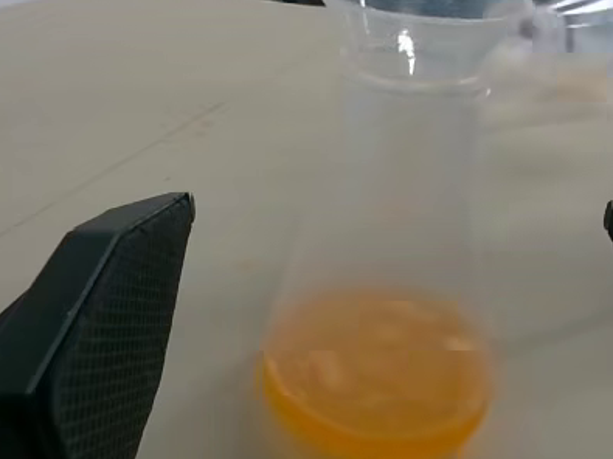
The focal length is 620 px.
**how far is pixel (126, 166) from pixel (79, 456) in real life
Answer in mm. Digits only.**
372

**Need to know if pixel (332, 414) is further from the camera than pixel (141, 146).**
nope

**What distance separates pixel (109, 352) from the camera? Answer in mm. Digits only.**
71

**Out of pixel (148, 227) and pixel (126, 166), which one is the farther away?**
pixel (126, 166)

**Is pixel (162, 276) farther from the camera than pixel (79, 456)?**
yep

**Calculate the distance from pixel (109, 352) to pixel (141, 146). Answer in mm. Digits only.**
394

**In three-dimensional space, how far apart are pixel (332, 414) and pixel (148, 227)? Answer in mm. Digits only.**
161

